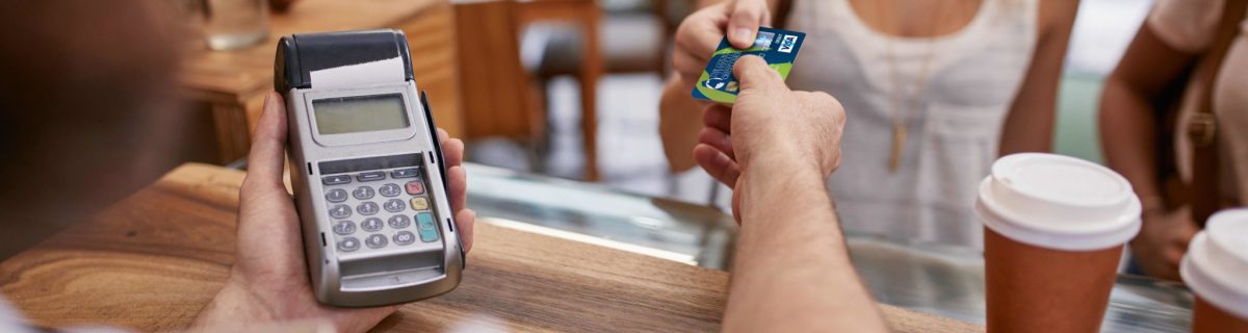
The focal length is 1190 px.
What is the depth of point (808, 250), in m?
0.622
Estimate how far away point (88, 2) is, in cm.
98.0
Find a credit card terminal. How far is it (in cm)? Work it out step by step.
Location: (366, 170)
Opposite edges: (331, 32), (398, 302)
Size in pixels = √((398 - 331)² + (302 - 32)²) = 278 px
Physical size ≈ 16.2 cm
Depth = focal length × physical size / size in pixels = 1190 × 16.2 / 278 = 69.3 cm
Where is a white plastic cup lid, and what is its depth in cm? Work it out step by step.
Location: (1059, 202)
Opposite edges: (980, 190), (1138, 214)
Size in pixels = √((1138 - 980)² + (214 - 190)²) = 160 px
Physical size ≈ 8.0 cm
Depth = focal length × physical size / size in pixels = 1190 × 8.0 / 160 = 59.5 cm
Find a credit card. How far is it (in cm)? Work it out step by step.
Location: (729, 55)
Opposite edges: (693, 93), (805, 33)
Size in pixels = √((805 - 693)² + (93 - 33)²) = 127 px
Physical size ≈ 9.1 cm
Depth = focal length × physical size / size in pixels = 1190 × 9.1 / 127 = 85.3 cm
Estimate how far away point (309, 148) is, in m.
0.687
